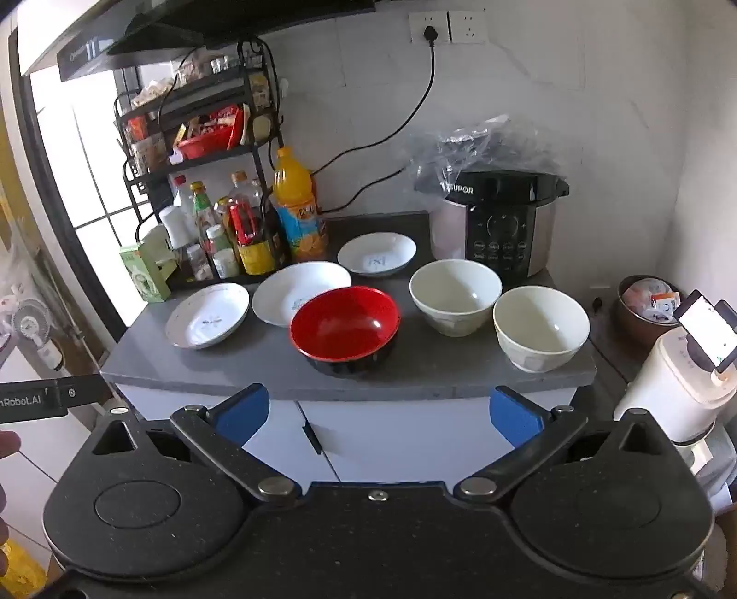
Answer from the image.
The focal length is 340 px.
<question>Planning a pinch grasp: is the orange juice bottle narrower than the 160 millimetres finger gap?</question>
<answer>yes</answer>
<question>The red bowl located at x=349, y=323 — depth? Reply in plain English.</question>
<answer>From the look of it, the red bowl located at x=349, y=323 is 579 millimetres from the camera.</answer>
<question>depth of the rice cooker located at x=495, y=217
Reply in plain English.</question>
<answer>The rice cooker located at x=495, y=217 sits 539 millimetres from the camera.</answer>
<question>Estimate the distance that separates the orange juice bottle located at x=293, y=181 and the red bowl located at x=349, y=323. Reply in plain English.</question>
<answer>The distance of the orange juice bottle located at x=293, y=181 from the red bowl located at x=349, y=323 is about 318 millimetres.</answer>
